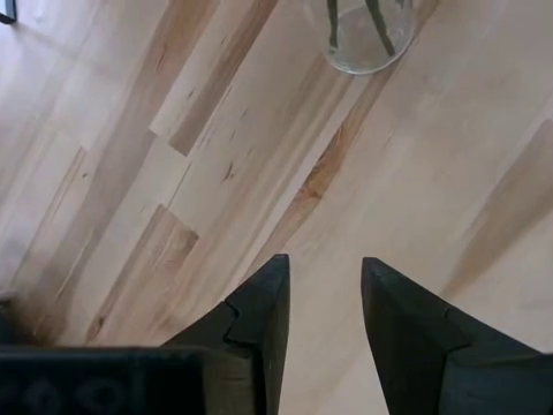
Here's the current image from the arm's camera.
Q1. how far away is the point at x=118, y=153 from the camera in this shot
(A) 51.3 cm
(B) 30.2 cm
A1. B

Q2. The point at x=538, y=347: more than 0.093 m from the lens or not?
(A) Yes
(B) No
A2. A

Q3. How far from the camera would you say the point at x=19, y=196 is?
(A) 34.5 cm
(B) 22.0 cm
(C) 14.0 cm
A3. A

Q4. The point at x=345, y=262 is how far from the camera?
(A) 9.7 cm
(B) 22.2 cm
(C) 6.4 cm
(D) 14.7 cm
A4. B

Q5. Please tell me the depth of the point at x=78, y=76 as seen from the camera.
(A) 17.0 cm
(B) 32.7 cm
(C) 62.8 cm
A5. B

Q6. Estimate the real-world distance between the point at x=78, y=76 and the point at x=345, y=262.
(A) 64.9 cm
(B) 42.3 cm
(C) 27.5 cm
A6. C

